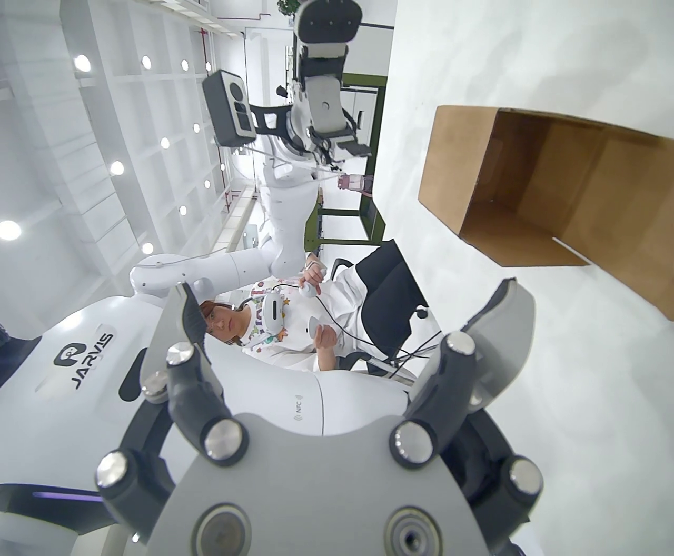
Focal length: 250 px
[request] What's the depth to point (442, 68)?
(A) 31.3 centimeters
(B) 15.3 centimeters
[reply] A
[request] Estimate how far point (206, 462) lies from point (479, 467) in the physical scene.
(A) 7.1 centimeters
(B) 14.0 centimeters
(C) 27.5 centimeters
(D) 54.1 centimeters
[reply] A
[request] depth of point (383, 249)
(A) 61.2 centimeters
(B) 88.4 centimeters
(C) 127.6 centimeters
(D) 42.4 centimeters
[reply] B
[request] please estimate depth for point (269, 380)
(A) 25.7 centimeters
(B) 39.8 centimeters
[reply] B
